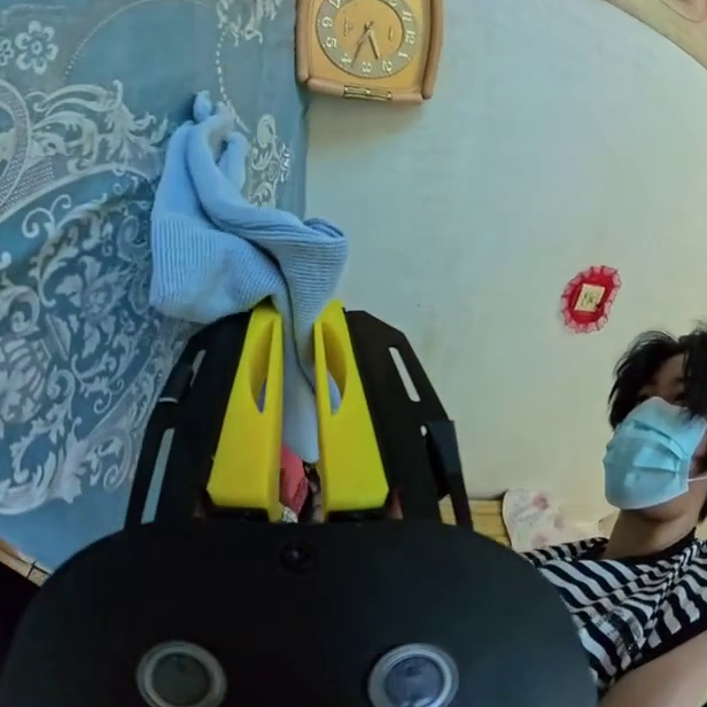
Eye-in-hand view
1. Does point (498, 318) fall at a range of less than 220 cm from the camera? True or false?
True.
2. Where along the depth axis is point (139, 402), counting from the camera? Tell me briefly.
It's about 29.0 cm away.
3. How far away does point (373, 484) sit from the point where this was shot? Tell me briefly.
That's 6.9 cm.
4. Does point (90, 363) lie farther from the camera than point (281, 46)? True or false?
False.
